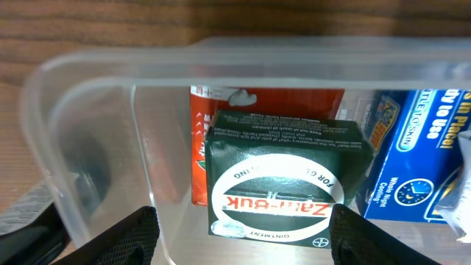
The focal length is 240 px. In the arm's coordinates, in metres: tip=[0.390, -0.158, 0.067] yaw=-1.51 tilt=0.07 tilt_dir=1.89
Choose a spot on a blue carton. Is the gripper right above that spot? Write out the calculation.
Blue carton: at (421, 118)
Spot straight below the gripper: (237, 195)
Offset right in the picture ≈ 0.086 m
Offset up in the picture ≈ 0.029 m
Picture right, in the arm's axes = (cos(yaw), sin(yaw)) = (cos(-1.51), sin(-1.51)) = (0.061, -0.998)
Picture up, in the arm's axes = (-sin(yaw), cos(yaw)) = (0.998, 0.061)
Move = offset right × picture right + offset up × picture up = 0.086 × (0.061, -0.998) + 0.029 × (0.998, 0.061) = (0.034, -0.084) m
Goal = tip + move = (0.390, -0.158) + (0.034, -0.084) = (0.424, -0.242) m
Distance to move = √(0.034² + (-0.084)²) = 0.091 m
Lined up (within 0.02 m)? 0.091 ≥ 0.02, so no
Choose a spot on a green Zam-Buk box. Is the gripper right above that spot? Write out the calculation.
Green Zam-Buk box: at (288, 163)
Spot straight below the gripper: (237, 195)
Offset right in the picture ≈ 0.021 m
Offset up in the picture ≈ 0.018 m
Picture right, in the arm's axes = (cos(yaw), sin(yaw)) = (cos(-1.51), sin(-1.51)) = (0.061, -0.998)
Picture up, in the arm's axes = (-sin(yaw), cos(yaw)) = (0.998, 0.061)
Move = offset right × picture right + offset up × picture up = 0.021 × (0.061, -0.998) + 0.018 × (0.998, 0.061) = (0.019, -0.020) m
Goal = tip + move = (0.390, -0.158) + (0.019, -0.020) = (0.409, -0.178) m
Distance to move = √(0.019² + (-0.020)²) = 0.028 m
Lined up (within 0.02 m)? 0.028 ≥ 0.02, so no
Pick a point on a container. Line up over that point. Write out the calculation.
Container: at (107, 96)
Spot straight below the gripper: (237, 195)
Offset right in the picture ≈ -0.090 m
Offset up in the picture ≈ 0.023 m
Picture right, in the arm's axes = (cos(yaw), sin(yaw)) = (cos(-1.51), sin(-1.51)) = (0.061, -0.998)
Picture up, in the arm's axes = (-sin(yaw), cos(yaw)) = (0.998, 0.061)
Move = offset right × picture right + offset up × picture up = -0.090 × (0.061, -0.998) + 0.023 × (0.998, 0.061) = (0.017, 0.091) m
Goal = tip + move = (0.390, -0.158) + (0.017, 0.091) = (0.407, -0.067) m
Distance to move = √(0.017² + 0.091²) = 0.093 m
Lined up before the move (within 0.02 m)? 0.093 ≥ 0.02, so no
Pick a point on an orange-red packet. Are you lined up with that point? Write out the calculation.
Orange-red packet: at (311, 103)
Spot straight below the gripper: (237, 195)
Offset right in the picture ≈ 0.034 m
Offset up in the picture ≈ 0.034 m
Picture right, in the arm's axes = (cos(yaw), sin(yaw)) = (cos(-1.51), sin(-1.51)) = (0.061, -0.998)
Picture up, in the arm's axes = (-sin(yaw), cos(yaw)) = (0.998, 0.061)
Move = offset right × picture right + offset up × picture up = 0.034 × (0.061, -0.998) + 0.034 × (0.998, 0.061) = (0.036, -0.032) m
Goal = tip + move = (0.390, -0.158) + (0.036, -0.032) = (0.426, -0.190) m
Distance to move = √(0.036² + (-0.032)²) = 0.048 m
Lined up (within 0.02 m)? 0.048 ≥ 0.02, so no
